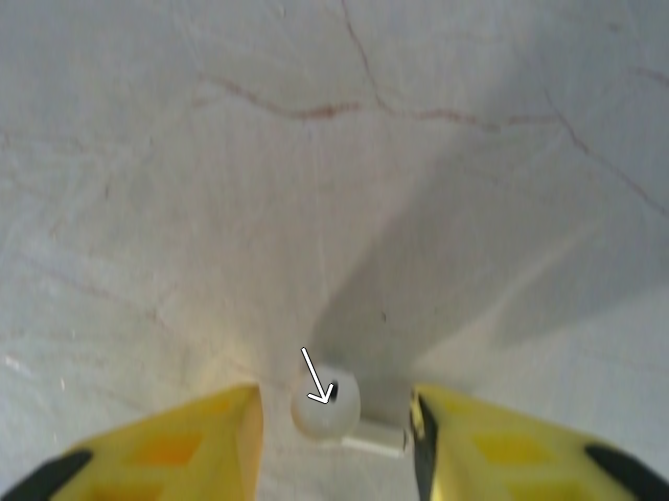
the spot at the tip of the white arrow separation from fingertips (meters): 0.006
